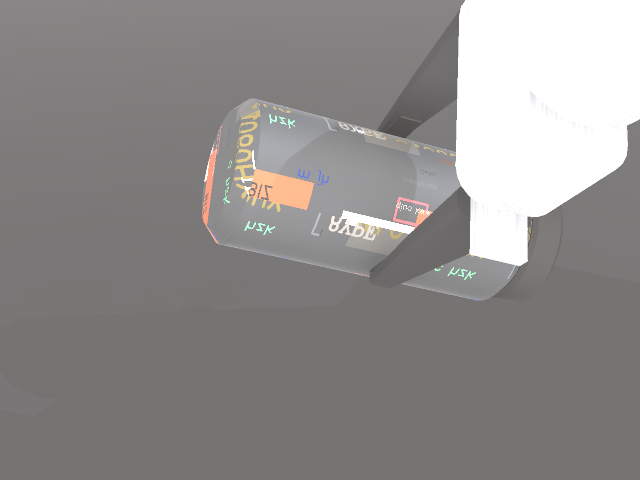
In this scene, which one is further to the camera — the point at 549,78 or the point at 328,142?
the point at 328,142

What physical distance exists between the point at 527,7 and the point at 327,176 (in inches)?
5.21

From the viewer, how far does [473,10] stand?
15.19 inches

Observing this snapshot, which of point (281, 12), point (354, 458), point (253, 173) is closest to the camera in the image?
point (253, 173)

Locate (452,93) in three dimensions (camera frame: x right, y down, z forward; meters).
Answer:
(0.054, -0.059, 0.450)

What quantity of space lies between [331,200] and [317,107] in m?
0.439

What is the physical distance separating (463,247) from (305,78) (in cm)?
54.8

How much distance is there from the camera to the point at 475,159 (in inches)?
14.22

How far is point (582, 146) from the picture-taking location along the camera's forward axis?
1.120 ft

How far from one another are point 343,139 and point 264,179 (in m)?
0.040

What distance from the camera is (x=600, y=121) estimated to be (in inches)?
13.31

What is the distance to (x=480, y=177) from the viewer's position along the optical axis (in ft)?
1.187

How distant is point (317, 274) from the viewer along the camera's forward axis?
61.6 centimetres

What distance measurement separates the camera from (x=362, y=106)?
86.9 centimetres

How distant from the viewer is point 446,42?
16.50 inches

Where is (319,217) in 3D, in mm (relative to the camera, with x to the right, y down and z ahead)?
(0, -9, 440)

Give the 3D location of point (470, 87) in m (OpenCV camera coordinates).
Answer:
(0.051, -0.051, 0.375)

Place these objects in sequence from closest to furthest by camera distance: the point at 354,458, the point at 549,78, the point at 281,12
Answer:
the point at 549,78 < the point at 354,458 < the point at 281,12

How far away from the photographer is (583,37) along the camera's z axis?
1.022ft

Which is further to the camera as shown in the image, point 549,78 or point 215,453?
point 215,453

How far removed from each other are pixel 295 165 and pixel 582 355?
0.190 meters

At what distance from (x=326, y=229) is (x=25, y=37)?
0.709 metres

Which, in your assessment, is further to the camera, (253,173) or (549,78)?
(253,173)
